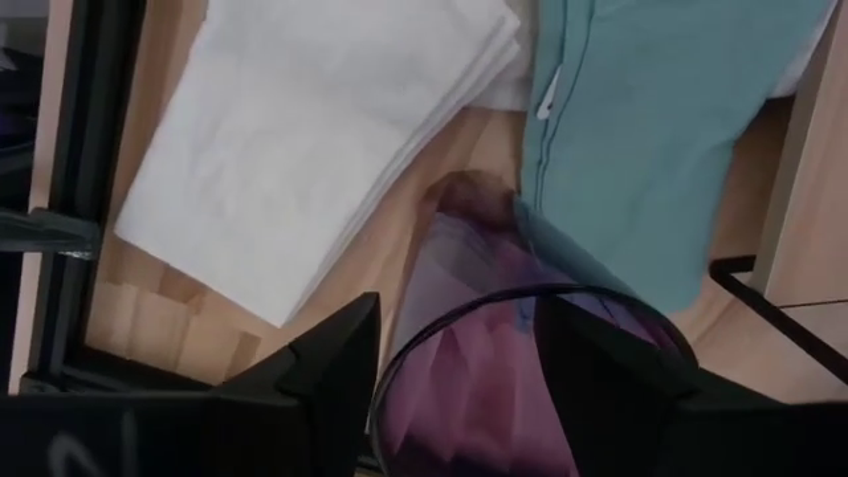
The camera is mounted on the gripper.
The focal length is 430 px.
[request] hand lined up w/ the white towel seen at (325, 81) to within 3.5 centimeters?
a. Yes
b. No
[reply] b
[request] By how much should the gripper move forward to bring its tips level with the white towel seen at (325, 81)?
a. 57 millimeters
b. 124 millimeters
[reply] b
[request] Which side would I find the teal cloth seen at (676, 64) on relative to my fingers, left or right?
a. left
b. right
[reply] b
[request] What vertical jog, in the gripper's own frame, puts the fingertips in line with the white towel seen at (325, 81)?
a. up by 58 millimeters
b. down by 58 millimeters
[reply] a
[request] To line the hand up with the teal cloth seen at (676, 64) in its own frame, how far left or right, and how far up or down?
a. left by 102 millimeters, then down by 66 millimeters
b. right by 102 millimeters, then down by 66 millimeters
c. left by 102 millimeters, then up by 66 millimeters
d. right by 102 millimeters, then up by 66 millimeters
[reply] d
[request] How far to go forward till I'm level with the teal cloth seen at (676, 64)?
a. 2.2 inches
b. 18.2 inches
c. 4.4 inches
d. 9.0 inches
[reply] c
